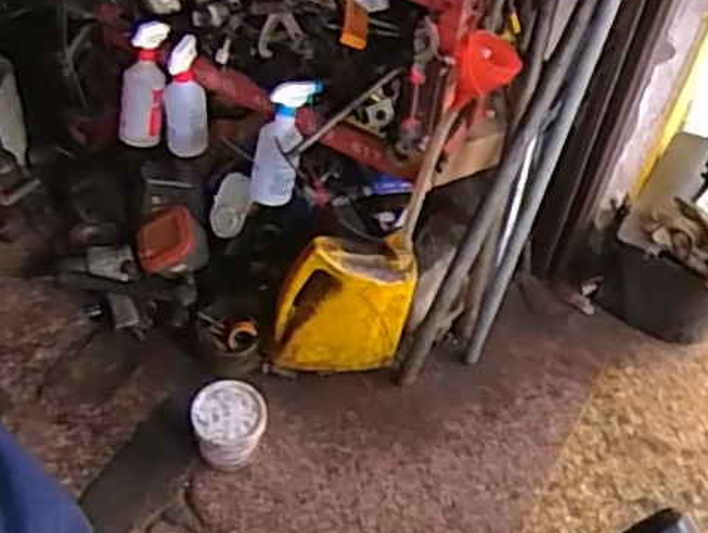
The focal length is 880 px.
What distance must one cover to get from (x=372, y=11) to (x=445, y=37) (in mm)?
443

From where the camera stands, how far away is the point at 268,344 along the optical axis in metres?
1.57

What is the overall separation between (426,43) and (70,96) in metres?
0.91

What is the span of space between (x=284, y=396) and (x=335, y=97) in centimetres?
54.4

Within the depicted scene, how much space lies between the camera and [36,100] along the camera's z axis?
1851 mm

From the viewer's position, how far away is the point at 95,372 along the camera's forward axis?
162.7cm

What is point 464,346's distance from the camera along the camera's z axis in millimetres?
1679

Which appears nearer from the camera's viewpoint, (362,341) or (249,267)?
(362,341)

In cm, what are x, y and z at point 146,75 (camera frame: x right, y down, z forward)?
(-36.0, -33.2, 152.6)

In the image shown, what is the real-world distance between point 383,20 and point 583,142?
1.402ft

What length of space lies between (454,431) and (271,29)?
0.77 meters

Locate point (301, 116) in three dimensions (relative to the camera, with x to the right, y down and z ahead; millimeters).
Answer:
(-87, -245, 1444)

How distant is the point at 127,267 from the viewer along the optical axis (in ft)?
5.53

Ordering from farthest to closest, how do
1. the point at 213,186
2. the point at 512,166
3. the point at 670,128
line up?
the point at 213,186, the point at 670,128, the point at 512,166

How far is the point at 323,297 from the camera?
1476 millimetres

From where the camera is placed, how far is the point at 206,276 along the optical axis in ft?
5.79

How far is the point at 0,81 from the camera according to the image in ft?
5.89

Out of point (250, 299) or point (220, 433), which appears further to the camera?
point (250, 299)

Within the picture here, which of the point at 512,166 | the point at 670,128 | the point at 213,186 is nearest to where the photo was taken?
the point at 512,166

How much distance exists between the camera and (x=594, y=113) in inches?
61.63

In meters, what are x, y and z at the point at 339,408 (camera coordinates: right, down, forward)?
(-0.025, 0.256, 1.592)

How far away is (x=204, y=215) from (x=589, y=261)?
2.547 feet

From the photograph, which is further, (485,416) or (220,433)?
(485,416)
